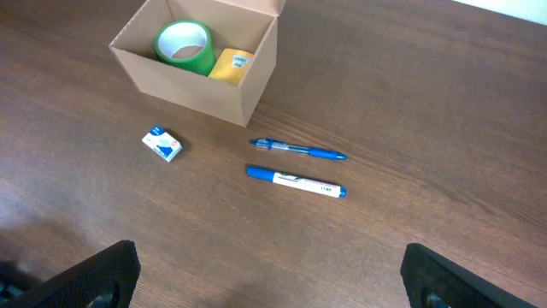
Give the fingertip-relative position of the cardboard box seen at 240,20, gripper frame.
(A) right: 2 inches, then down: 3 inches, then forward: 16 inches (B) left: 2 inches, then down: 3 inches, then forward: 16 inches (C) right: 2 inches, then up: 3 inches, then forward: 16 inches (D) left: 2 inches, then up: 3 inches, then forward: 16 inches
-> D
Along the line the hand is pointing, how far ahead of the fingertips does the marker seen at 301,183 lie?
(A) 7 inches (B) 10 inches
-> B
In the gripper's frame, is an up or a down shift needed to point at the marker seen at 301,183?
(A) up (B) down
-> B
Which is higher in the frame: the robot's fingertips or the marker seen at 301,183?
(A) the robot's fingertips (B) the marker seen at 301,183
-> B
